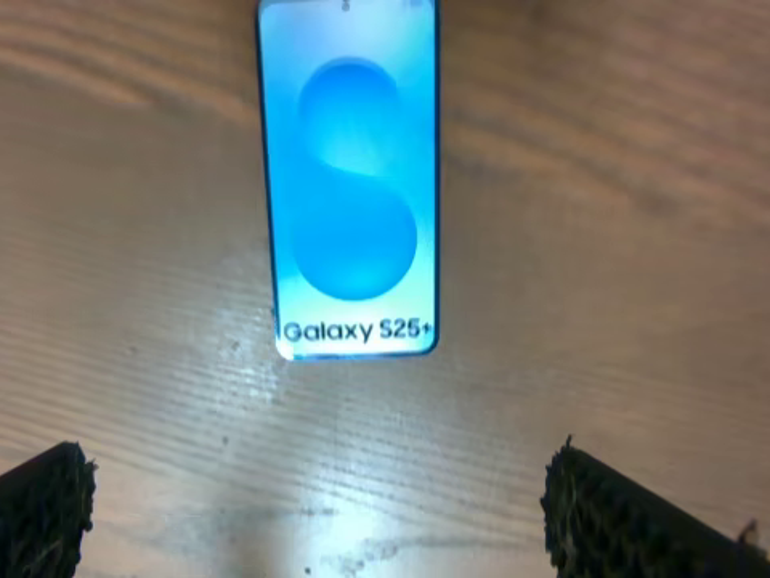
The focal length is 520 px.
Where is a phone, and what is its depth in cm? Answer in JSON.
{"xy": [348, 50], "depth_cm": 21.4}
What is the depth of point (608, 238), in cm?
23.9
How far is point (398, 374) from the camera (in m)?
0.256
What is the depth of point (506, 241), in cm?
24.0
